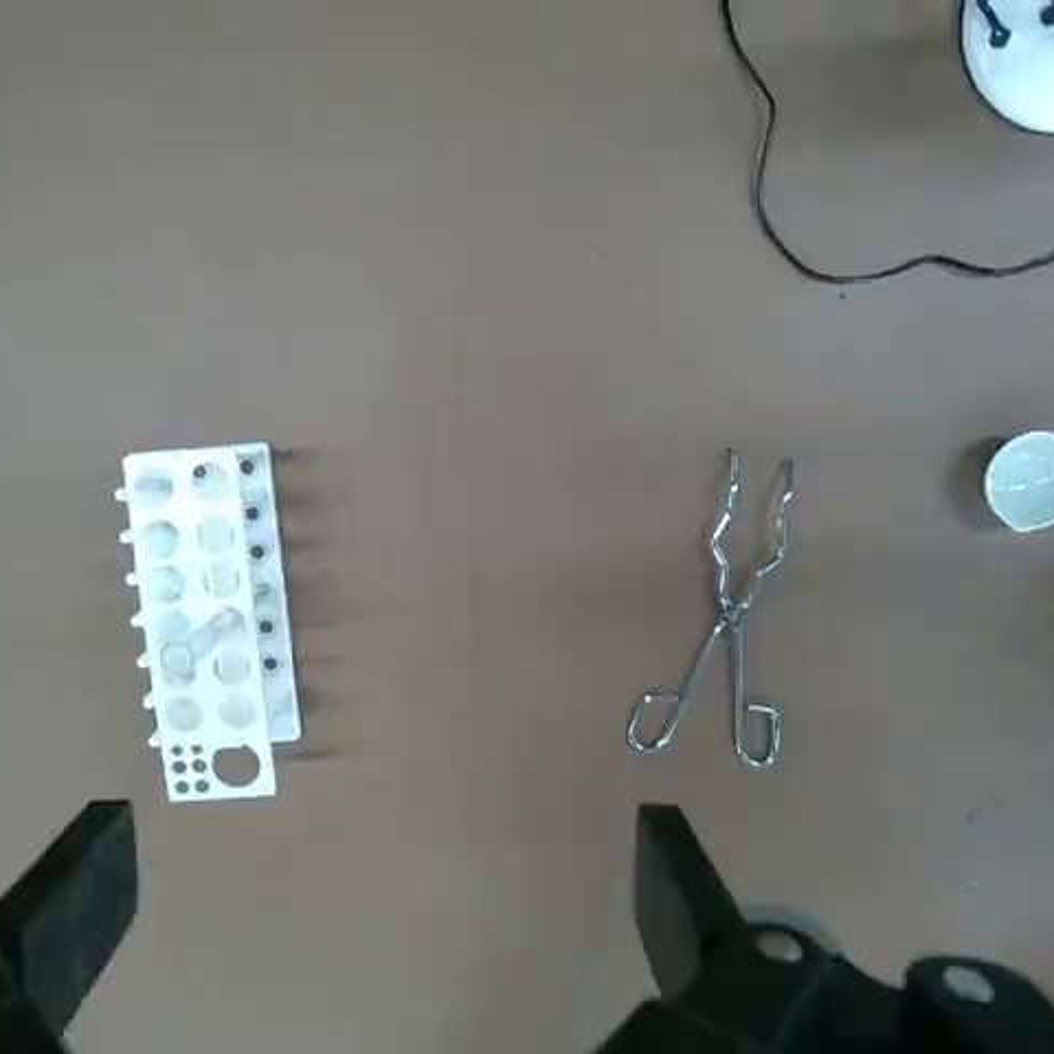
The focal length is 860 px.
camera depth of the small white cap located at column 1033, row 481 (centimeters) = 57.6
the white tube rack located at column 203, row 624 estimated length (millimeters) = 223
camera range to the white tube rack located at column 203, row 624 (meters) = 0.527
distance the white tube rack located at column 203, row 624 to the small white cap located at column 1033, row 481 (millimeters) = 561
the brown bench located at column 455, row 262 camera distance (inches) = 22.9
